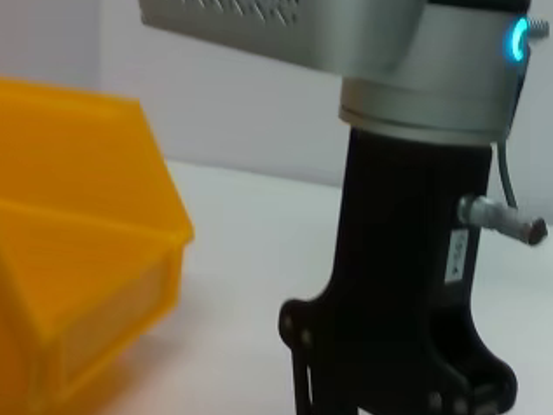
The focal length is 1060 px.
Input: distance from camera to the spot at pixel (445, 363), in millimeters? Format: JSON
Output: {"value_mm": 328}
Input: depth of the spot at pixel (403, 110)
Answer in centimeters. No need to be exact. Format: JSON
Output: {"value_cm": 30}
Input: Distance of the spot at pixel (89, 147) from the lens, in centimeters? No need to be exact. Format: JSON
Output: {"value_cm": 51}
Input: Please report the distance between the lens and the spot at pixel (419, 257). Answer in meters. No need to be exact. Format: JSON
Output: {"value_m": 0.32}
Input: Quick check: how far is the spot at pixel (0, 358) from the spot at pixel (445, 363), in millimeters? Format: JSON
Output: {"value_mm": 166}
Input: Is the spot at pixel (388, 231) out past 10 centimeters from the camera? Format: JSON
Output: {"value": true}
